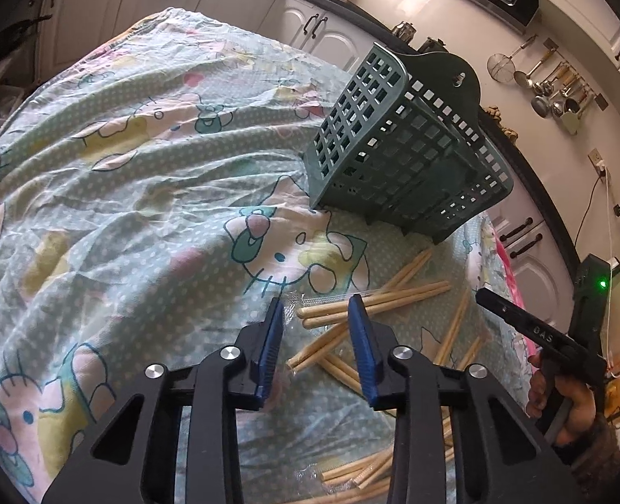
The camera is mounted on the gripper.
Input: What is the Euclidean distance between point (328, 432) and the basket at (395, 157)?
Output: 17.5 cm
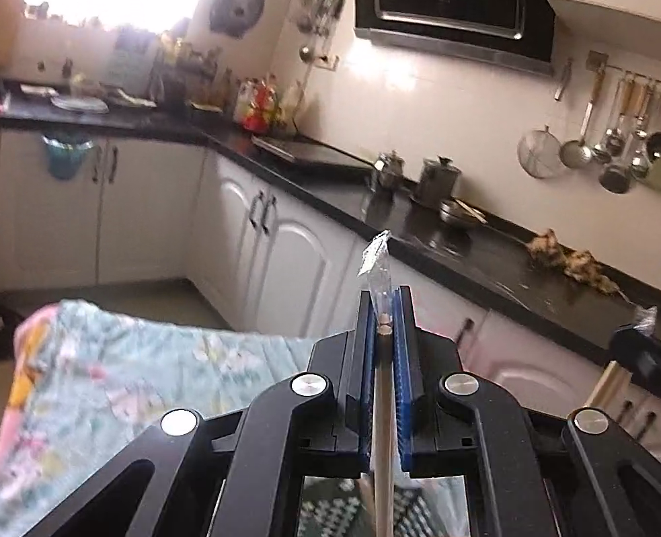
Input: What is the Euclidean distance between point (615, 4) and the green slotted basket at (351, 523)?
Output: 118.7 cm
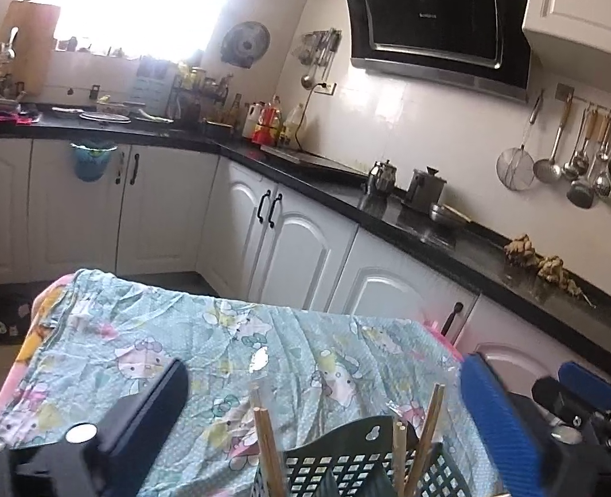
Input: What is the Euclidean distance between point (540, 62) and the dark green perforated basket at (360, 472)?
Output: 140.3 cm
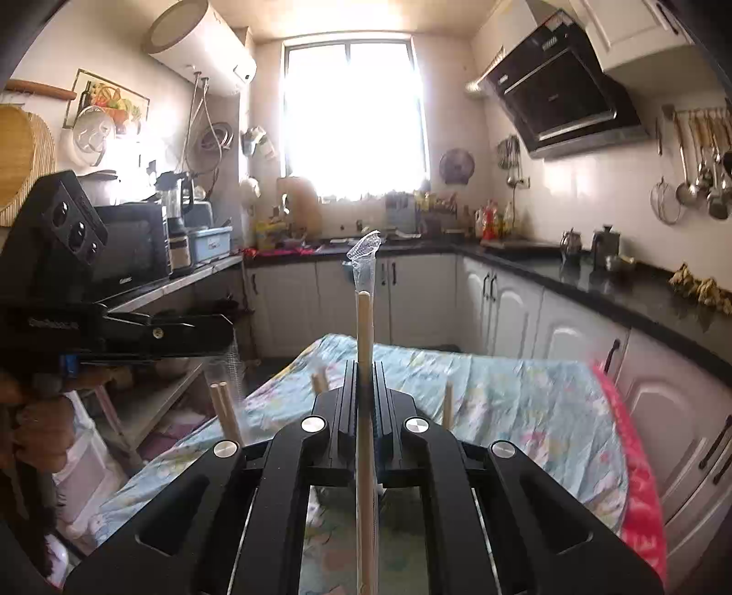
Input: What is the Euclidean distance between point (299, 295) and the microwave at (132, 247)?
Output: 105.6 cm
